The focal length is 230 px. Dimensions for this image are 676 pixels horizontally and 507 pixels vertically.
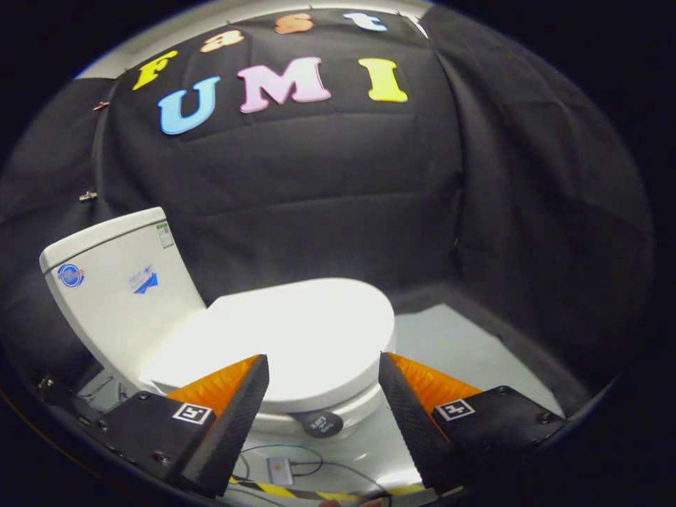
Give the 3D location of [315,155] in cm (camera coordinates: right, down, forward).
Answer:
(-8.1, -43.4, 80.2)

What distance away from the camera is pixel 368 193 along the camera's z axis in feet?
2.901

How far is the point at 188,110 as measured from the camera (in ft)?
2.083

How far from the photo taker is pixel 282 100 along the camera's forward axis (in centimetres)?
68.4

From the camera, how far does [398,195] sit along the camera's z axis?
0.896 meters

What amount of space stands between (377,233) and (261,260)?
532 millimetres

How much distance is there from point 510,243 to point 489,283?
28.4cm

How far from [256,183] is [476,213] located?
0.930 metres

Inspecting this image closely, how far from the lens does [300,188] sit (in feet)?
2.802

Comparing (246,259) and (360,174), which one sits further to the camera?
(246,259)

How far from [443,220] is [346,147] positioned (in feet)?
1.862

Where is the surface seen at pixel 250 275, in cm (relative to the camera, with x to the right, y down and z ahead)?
(-41.4, 12.0, 101.5)

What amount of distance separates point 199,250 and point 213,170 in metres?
0.436

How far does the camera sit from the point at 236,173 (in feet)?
2.623

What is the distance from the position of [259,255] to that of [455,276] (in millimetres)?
988

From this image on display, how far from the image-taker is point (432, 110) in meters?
0.717

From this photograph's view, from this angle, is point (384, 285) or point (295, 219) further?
point (384, 285)

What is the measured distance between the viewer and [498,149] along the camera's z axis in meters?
0.562

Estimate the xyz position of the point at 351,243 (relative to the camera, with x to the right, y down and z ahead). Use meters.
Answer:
(0.060, -0.047, 0.982)

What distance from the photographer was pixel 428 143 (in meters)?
0.792

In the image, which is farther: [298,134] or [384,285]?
[384,285]
